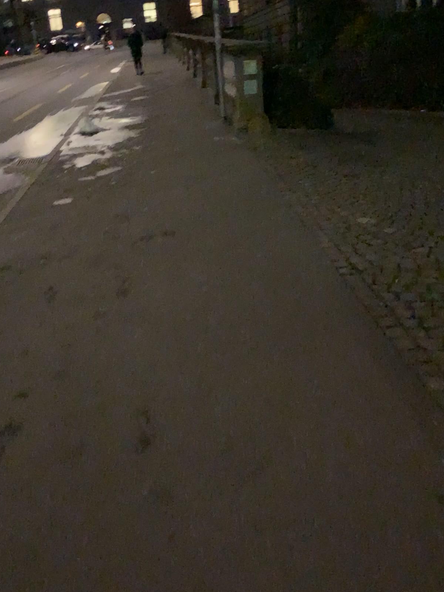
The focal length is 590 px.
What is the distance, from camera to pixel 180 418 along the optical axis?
2252 millimetres

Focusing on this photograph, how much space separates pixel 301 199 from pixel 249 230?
0.77 meters

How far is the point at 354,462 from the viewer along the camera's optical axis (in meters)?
1.93

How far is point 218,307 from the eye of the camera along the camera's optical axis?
307cm

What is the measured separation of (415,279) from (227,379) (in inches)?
51.3

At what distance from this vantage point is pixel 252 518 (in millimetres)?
1774

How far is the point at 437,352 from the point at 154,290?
1.56 meters

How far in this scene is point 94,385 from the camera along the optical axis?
252 centimetres

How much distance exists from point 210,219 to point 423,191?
1727 mm

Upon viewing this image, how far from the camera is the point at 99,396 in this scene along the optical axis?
8.00 feet

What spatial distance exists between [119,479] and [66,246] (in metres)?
2.53

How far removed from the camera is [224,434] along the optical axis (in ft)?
7.00

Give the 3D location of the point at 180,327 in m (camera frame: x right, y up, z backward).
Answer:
(-0.21, -0.15, -2.92)

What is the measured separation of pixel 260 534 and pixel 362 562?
29 centimetres

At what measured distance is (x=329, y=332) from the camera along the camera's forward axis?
8.96 ft

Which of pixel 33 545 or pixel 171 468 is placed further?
pixel 171 468

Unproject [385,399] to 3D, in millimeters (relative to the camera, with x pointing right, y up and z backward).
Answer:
(611, -385, -2229)

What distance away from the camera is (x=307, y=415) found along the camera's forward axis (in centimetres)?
218

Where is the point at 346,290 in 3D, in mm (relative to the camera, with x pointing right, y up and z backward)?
(656, 27, -3118)
